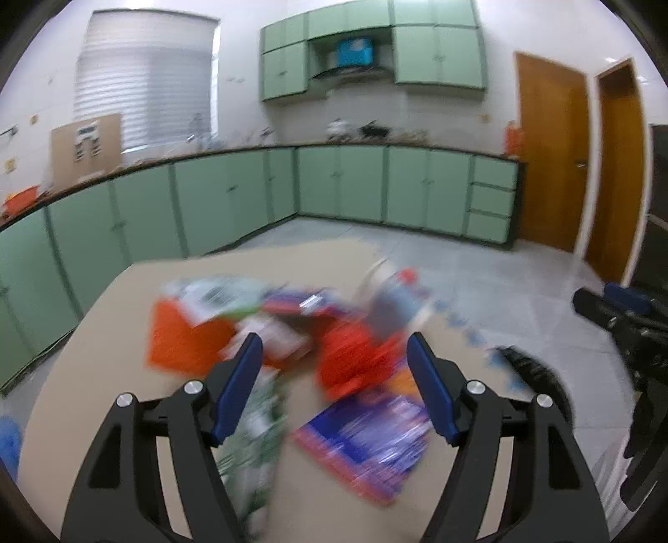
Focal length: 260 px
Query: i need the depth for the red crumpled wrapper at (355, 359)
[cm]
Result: 17.5 cm.
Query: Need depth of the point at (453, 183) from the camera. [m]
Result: 1.836 m.
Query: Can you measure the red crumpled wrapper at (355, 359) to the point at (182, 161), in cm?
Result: 172.6 cm.
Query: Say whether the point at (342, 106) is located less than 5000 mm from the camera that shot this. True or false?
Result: True.
